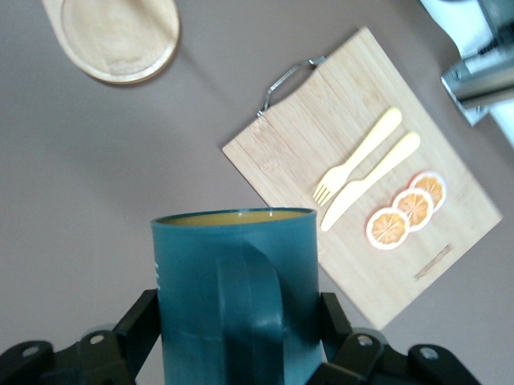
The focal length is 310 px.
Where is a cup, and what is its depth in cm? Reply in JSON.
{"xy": [238, 294], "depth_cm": 10.0}
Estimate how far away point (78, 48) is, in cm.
35.3
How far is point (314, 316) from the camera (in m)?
0.134
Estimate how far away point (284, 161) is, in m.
0.389
